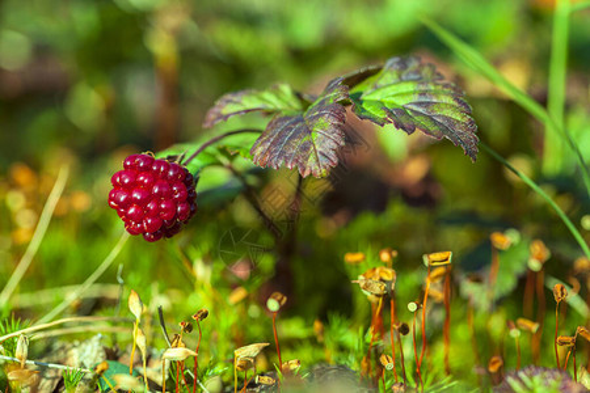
the blade of grass at 88,280 distance from viewpoint (m): 0.17
the plant stem at 447,320 distance from viewpoint (m): 0.15
the purple-tinged leaf at 416,102 to the blade of grass at 88,280 dist (m): 0.07
depth reading for the purple-tinged leaf at 416,102 (m): 0.14
range to the ripe raspberry (m): 0.13
